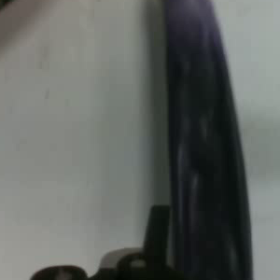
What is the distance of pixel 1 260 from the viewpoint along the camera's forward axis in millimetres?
278

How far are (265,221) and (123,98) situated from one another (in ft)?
0.30

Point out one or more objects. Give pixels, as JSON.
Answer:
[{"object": "eggplant", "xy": [199, 132]}]

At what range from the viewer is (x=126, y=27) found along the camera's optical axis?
287 millimetres

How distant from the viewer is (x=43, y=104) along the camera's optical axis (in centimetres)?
28.7

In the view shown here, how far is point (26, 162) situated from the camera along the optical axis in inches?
11.16

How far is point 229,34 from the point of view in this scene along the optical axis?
281 mm

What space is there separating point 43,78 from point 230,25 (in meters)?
0.10

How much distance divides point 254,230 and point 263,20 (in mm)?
105

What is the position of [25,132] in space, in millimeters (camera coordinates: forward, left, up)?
(286, 56, 4)

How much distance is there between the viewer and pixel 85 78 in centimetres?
28.6

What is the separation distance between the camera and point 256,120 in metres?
0.27

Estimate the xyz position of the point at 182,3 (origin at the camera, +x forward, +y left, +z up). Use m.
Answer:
(0.257, -0.019, 0.063)

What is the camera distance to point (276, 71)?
27.6 centimetres

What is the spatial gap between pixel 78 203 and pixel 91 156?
2.4cm
